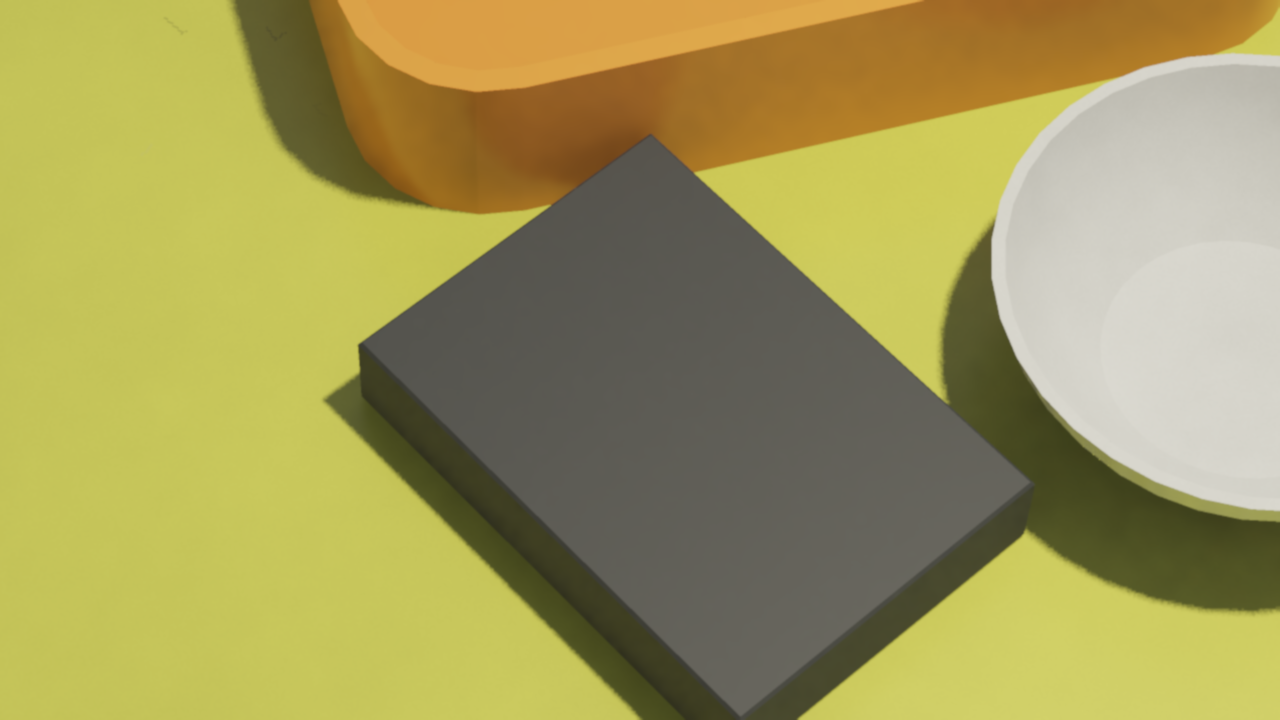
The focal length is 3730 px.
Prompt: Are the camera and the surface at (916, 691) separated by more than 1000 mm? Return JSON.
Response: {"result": false}

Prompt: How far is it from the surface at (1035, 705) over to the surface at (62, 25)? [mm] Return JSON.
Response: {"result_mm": 293}

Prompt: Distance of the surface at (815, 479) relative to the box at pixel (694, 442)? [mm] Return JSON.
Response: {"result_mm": 28}

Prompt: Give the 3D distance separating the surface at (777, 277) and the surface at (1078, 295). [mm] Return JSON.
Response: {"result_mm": 72}

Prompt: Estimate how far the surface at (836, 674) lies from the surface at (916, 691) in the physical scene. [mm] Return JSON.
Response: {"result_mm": 20}

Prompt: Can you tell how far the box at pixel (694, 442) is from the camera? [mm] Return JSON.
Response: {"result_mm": 825}

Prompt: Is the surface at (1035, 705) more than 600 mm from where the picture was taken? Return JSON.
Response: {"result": true}

